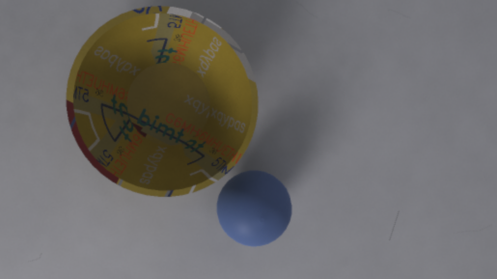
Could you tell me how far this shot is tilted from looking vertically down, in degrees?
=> 12 degrees
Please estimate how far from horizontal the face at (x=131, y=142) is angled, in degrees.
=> 58 degrees
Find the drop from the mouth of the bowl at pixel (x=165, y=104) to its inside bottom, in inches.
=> 1.4in
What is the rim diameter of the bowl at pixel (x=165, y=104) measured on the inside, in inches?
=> 3.3in
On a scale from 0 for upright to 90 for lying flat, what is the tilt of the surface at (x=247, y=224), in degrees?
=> 68 degrees
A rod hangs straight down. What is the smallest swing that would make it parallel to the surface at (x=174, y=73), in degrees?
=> 90 degrees
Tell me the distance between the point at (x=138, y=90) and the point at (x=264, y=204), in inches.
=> 3.8in
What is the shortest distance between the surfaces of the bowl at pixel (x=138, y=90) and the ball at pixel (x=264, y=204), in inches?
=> 0.5in
